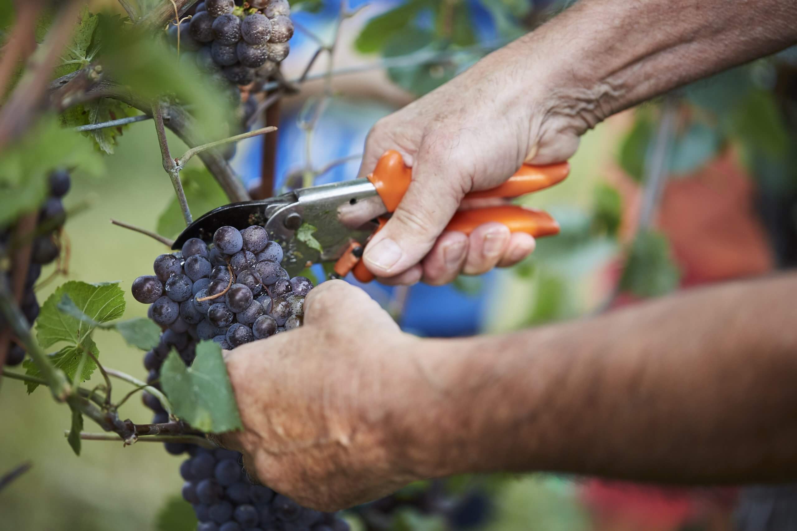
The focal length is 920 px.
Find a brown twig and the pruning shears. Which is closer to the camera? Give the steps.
Brown twig: pixel (144, 232), depth ≈ 47.6 cm
Pruning shears: pixel (366, 213), depth ≈ 55.1 cm
Compare the depths: 47.6 < 55.1
Answer: brown twig
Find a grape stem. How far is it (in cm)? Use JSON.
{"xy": [170, 162], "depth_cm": 44.9}
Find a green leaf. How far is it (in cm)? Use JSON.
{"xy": [201, 390], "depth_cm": 41.0}
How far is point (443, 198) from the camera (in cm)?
54.9
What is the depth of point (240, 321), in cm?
44.8
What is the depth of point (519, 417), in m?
0.387
